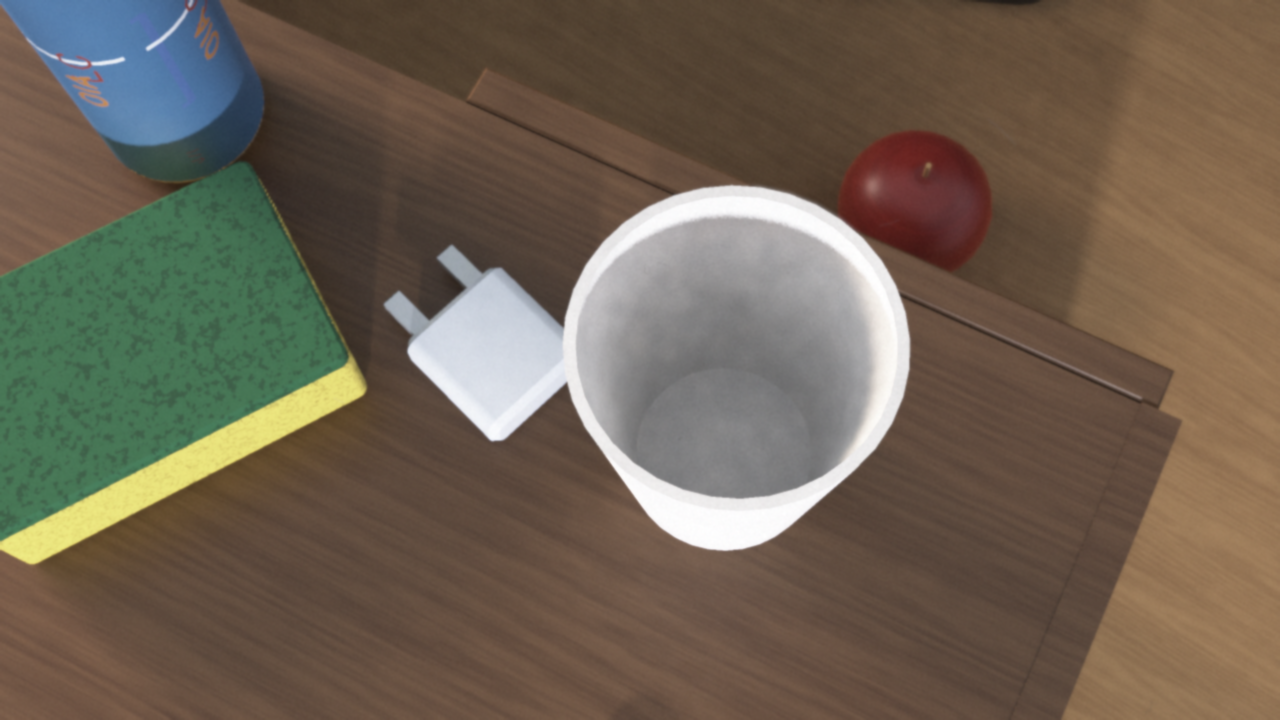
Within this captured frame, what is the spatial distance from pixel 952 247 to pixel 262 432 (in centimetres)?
36.9

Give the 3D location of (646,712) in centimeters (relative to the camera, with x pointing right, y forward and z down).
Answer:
(0.2, 43.7, 10.1)

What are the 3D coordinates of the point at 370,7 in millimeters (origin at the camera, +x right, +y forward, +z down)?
(-144, 815, -188)

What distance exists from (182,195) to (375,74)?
8.4 centimetres

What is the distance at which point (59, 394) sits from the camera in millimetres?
436

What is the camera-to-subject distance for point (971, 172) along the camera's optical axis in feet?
2.325

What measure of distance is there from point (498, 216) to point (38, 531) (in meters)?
0.167

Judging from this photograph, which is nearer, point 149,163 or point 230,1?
point 149,163

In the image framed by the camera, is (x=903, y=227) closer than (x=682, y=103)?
Yes

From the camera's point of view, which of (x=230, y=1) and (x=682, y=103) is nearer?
(x=230, y=1)

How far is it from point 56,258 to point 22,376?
0.037m

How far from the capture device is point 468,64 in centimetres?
80.3

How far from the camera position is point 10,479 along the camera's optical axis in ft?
1.404

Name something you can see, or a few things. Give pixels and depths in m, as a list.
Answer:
- cup (735, 359): 0.460 m

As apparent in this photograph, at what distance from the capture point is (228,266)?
1.471ft

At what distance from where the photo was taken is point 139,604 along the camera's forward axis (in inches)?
17.72

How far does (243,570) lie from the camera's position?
0.453 meters

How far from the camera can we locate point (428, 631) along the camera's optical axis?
446mm
